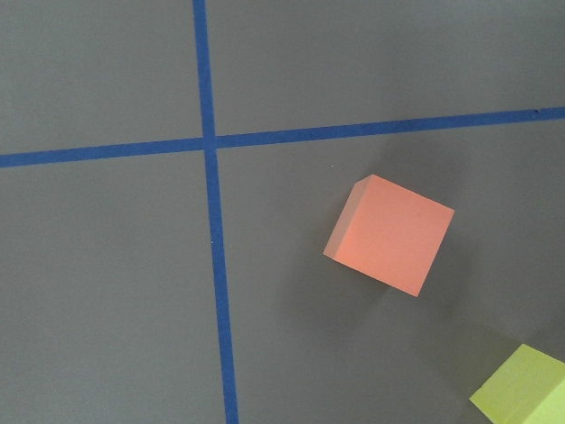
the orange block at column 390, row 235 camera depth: 27.1 cm
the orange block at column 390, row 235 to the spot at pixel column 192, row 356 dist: 18.2 cm
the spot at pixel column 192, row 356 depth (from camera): 32.9 cm
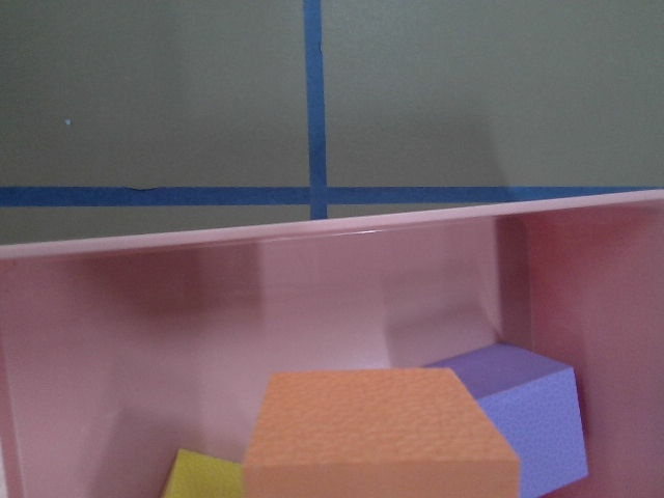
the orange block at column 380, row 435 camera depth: 9.3 cm
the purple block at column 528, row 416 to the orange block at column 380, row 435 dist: 18.3 cm
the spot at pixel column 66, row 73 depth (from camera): 24.0 cm
